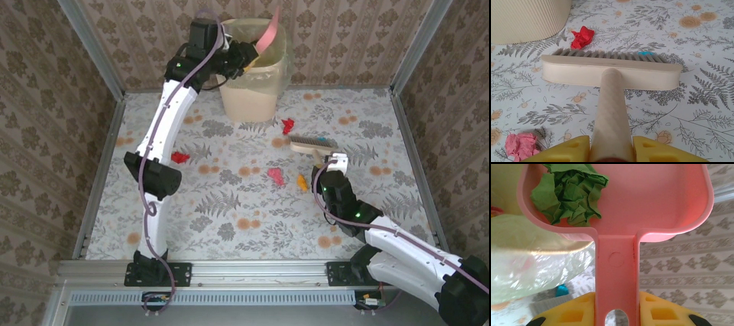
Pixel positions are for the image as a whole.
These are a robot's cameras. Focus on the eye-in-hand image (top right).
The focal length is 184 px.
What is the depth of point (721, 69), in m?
0.286
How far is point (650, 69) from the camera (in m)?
0.190
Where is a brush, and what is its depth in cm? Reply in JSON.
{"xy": [611, 73], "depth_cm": 17.4}
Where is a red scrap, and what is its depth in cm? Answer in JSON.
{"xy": [582, 36], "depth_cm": 36.2}
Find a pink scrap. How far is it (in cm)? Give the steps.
Location: (522, 144)
Endpoints: (506, 151), (536, 138)
Size in pixels = √((536 − 506)² + (151 − 138)²) = 33 px
True size ≈ 4.3 cm
Depth = focal length × true size / size in pixels = 184 × 4.3 / 33 = 24.0 cm
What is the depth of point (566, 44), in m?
0.383
